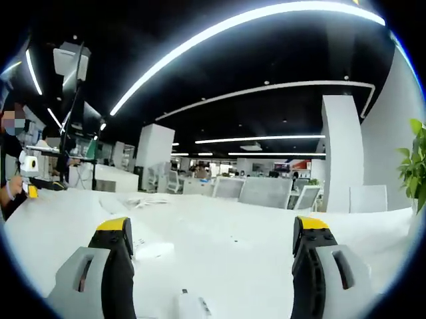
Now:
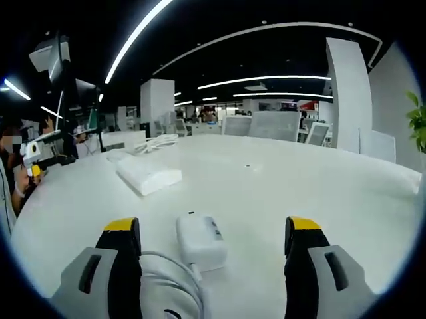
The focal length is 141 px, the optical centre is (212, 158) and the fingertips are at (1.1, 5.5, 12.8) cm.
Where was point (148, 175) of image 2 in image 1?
[140, 244]
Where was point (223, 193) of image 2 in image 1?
[211, 271]
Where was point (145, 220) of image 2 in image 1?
[138, 287]
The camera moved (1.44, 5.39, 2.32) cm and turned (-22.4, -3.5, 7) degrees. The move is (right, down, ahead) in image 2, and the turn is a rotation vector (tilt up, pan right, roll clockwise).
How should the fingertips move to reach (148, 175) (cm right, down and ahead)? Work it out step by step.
In image 1: (140, 244)
Lens distortion: too large to triangulate
Estimated depth ≈ 23.3 cm
Right of the camera ≈ -11.6 cm
Down from the camera ≈ 3.0 cm
From the fingertips = (right, down, depth) − fingertips = (-11.6, 3.0, 23.3) − (1.1, 5.5, 12.8) = (-12.7, -2.5, 10.5) cm
Between the fingers? no
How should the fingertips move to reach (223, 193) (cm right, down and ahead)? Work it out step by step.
In image 1: (211, 271)
Lens distortion: too large to triangulate
Estimated depth ≈ 23.5 cm
Right of the camera = (x − centre x) × depth / focal length = (223 − 212) × 23.5 / 141 = 1.8 cm
Down from the camera = (y − centre y) × depth / focal length = (193 − 158) × 23.5 / 141 = 5.8 cm
From the fingertips = (right, down, depth) − fingertips = (1.8, 5.8, 23.5) − (1.1, 5.5, 12.8) = (0.7, 0.3, 10.7) cm
Between the fingers? no
